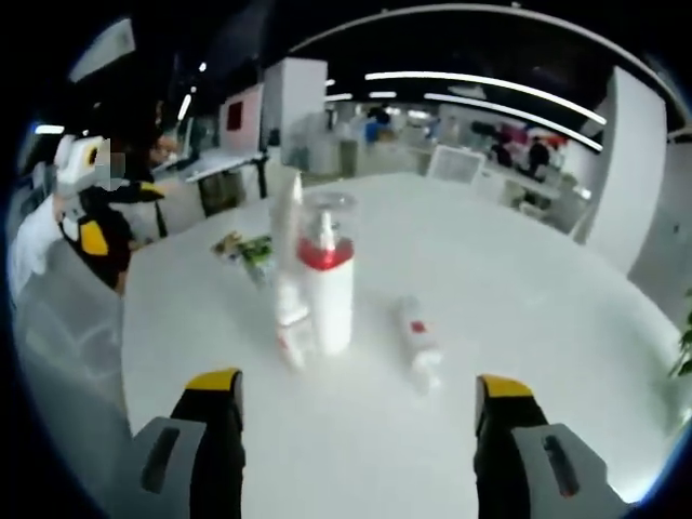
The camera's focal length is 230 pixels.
### I'm trying to figure out how much farther back the spot at pixel (396, 156) is than the spot at pixel (294, 409). Any idea, in millimetres? Tell me briefly.
The gap is 2229 mm.

### How much distance separates the camera from the spot at pixel (455, 240), in millimetres? Tell me briefly.
Depth: 483 mm.

### Now determine: the spot at pixel (294, 357) or the spot at pixel (382, 297), which is farther from the camera? Tell me briefly.
The spot at pixel (382, 297) is the farther one.

### How far off is the spot at pixel (244, 314) from whoever took this picture, in millimetres? Tell me briefly.
Close to 279 mm.

